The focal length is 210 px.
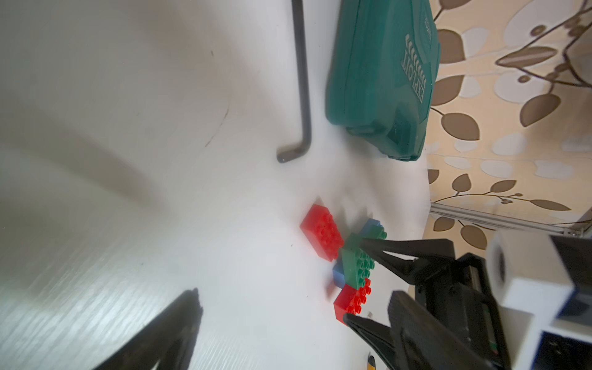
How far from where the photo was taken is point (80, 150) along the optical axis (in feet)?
0.32

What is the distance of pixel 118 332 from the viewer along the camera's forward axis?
11.9 cm

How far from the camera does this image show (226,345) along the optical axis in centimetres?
17.5

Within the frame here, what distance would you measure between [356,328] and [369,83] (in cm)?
21.0

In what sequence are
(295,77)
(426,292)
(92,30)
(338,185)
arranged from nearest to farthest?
(92,30) < (295,77) < (426,292) < (338,185)

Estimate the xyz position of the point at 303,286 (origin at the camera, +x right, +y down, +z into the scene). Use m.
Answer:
(0.009, 0.115, 0.246)

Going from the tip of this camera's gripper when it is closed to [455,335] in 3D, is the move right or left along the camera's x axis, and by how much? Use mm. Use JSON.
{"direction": "right", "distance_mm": 125}

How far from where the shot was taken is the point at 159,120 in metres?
0.12

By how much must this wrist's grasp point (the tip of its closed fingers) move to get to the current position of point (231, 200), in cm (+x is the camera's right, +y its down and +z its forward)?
(-4.9, -3.9, 6.3)

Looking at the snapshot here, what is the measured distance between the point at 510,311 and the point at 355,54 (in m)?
0.23

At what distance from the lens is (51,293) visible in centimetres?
9.7

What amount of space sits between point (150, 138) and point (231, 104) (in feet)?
0.19

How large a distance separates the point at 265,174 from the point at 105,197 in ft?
0.34

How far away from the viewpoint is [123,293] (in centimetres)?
11.8

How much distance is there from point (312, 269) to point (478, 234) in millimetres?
850

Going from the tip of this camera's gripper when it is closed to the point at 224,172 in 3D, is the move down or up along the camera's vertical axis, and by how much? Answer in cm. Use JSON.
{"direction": "up", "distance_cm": 5.8}

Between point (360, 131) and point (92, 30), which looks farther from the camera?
point (360, 131)

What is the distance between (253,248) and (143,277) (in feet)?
0.26

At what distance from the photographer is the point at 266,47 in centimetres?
16.3

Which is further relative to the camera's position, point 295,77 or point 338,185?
point 338,185

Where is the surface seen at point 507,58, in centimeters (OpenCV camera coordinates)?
(40.6, -22.4, 39.3)

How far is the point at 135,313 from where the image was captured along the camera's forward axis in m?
0.12

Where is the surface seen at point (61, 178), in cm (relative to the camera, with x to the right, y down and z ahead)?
(-10.8, -0.2, 9.5)

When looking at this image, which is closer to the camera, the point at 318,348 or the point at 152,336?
the point at 152,336

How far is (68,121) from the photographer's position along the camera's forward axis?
94 millimetres

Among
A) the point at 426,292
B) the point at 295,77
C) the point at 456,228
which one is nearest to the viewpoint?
the point at 295,77

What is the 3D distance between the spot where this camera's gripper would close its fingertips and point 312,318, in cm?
21.2
